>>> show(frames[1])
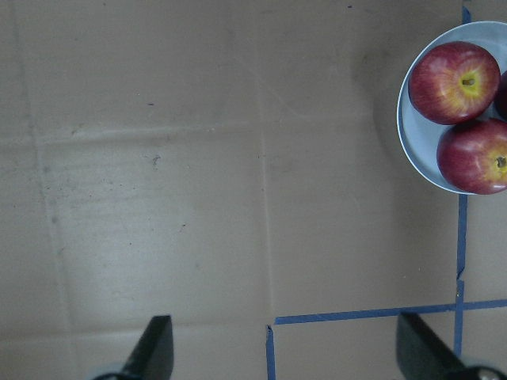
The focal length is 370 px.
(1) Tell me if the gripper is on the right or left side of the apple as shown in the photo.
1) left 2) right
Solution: 1) left
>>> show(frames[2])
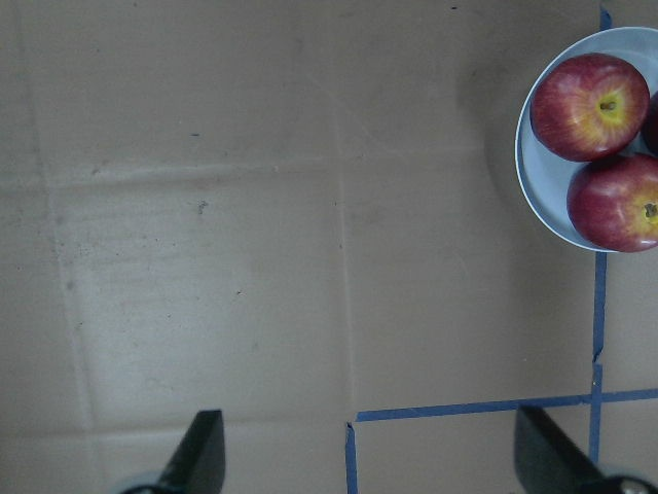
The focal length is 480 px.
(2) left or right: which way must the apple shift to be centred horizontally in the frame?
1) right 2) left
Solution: 2) left
